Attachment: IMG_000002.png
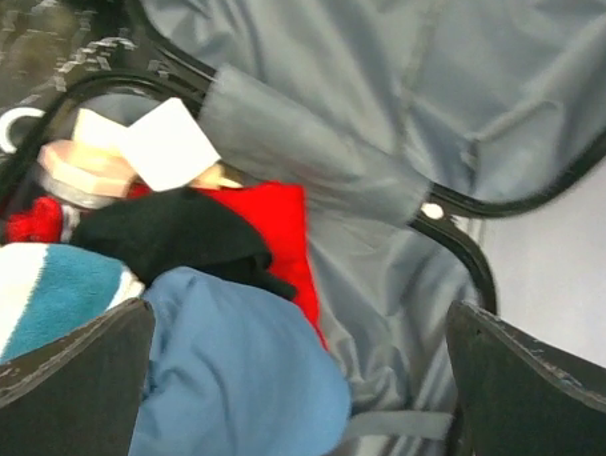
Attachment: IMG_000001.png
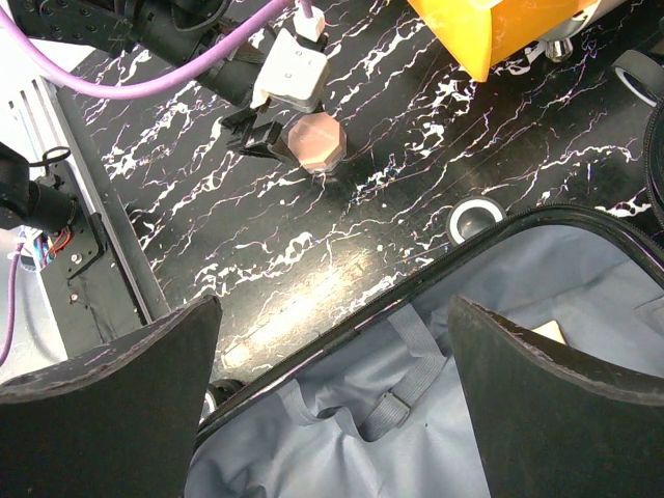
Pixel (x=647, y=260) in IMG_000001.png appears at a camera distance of 0.26 m.
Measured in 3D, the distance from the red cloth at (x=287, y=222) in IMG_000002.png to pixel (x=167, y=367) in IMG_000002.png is 0.22 m.
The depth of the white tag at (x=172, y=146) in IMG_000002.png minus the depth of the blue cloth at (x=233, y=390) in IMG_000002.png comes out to 0.11 m.
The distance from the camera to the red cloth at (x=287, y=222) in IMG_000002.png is 0.47 m.
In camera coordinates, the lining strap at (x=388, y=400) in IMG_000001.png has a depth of 0.37 m.
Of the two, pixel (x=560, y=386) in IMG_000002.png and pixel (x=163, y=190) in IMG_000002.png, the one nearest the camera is pixel (x=560, y=386) in IMG_000002.png.
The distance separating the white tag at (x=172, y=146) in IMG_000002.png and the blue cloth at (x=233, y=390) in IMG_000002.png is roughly 0.20 m.
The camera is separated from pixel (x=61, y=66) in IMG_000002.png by 0.52 m.
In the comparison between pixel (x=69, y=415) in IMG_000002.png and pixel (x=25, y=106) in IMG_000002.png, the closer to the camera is pixel (x=69, y=415) in IMG_000002.png.
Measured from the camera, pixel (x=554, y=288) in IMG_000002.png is 0.52 m away.
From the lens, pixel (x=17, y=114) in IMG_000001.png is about 0.71 m away.
